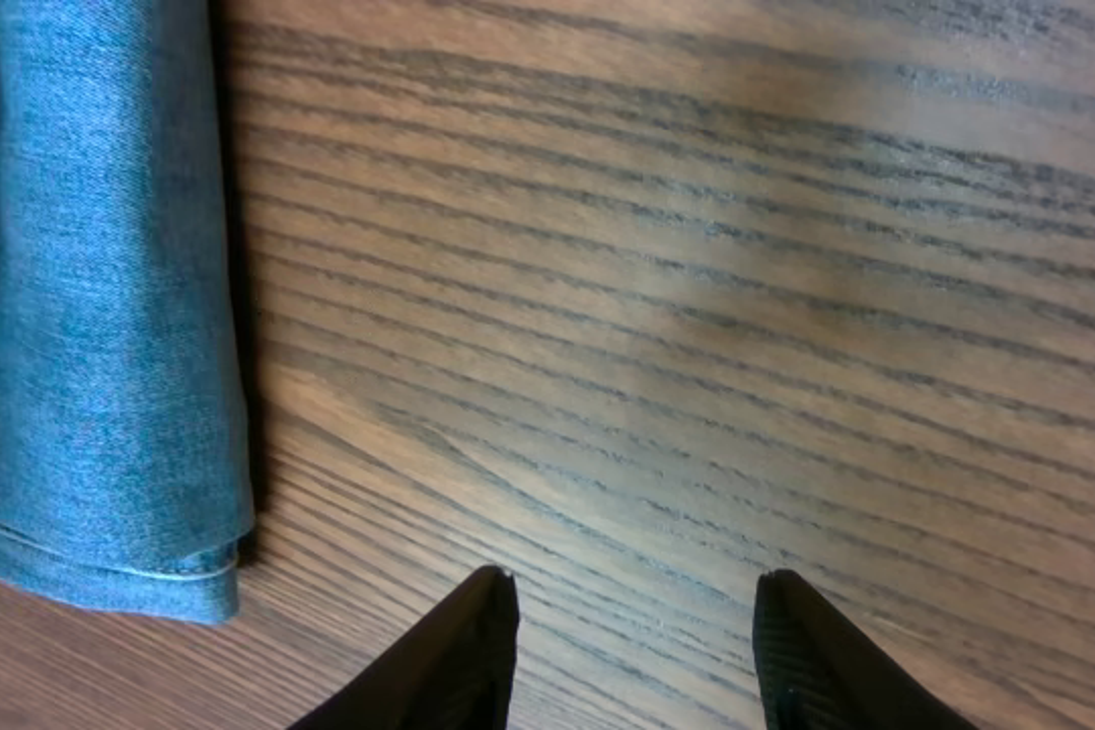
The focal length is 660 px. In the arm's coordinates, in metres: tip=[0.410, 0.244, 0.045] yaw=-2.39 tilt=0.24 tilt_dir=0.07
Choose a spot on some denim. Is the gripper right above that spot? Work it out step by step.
Denim: at (118, 416)
Where the gripper would land: (677, 459)
Gap right in the image ≈ -0.112 m
Gap up in the image ≈ 0.012 m
Image right, in the arm's axes = (cos(yaw), sin(yaw)) = (cos(-2.39), sin(-2.39)) = (-0.731, -0.683)
Image up, in the arm's axes = (-sin(yaw), cos(yaw)) = (0.683, -0.731)
Move = gap right × image right + gap up × image up = -0.112 × (-0.731, -0.683) + 0.012 × (0.683, -0.731) = (0.090, 0.068) m
Target = tip + move = (0.410, 0.244) + (0.090, 0.068) = (0.500, 0.312) m
Length of the move = √(0.090² + 0.068²) = 0.113 m
Lined up (within 0.02 m)? 0.113 ≥ 0.02, so no
